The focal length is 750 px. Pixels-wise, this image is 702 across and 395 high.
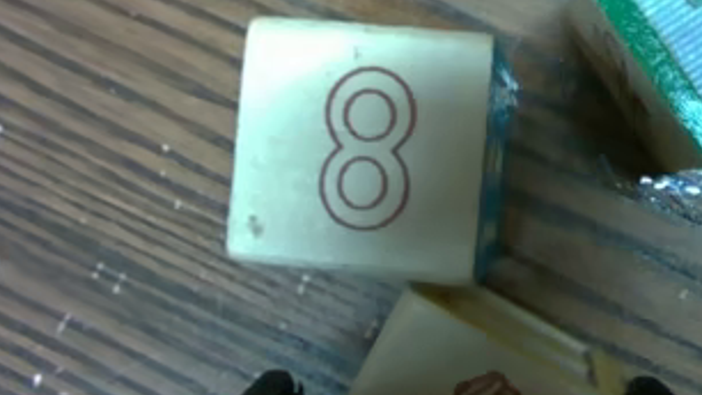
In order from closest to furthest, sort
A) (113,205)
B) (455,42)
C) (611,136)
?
(455,42) < (611,136) < (113,205)

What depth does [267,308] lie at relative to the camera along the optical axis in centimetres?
12.4

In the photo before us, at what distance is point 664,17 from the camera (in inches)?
3.13

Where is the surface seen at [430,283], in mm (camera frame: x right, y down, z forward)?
(10, 11, 95)

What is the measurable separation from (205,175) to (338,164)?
1.72 inches

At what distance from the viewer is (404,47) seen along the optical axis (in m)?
0.087

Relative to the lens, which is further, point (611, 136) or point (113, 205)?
point (113, 205)

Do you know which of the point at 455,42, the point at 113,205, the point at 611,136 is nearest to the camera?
the point at 455,42

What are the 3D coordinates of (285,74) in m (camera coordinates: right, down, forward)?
(-0.007, -0.015, 0.091)

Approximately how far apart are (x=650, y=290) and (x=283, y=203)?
0.058 m

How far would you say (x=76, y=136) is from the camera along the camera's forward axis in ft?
0.436

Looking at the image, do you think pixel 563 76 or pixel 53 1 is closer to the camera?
pixel 563 76

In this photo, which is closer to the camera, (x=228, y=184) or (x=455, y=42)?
(x=455, y=42)

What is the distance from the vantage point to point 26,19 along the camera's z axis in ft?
0.443

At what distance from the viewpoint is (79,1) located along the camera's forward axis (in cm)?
13.3

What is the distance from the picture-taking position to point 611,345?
111 millimetres

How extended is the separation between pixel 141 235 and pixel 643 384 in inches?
3.27

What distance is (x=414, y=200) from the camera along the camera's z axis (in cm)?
8.7

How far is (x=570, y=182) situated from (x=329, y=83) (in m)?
0.044

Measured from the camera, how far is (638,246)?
0.358ft

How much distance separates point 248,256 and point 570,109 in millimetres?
54

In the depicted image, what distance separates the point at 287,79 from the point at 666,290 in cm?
6.4

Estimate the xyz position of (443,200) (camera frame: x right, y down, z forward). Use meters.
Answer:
(0.011, 0.000, 0.086)
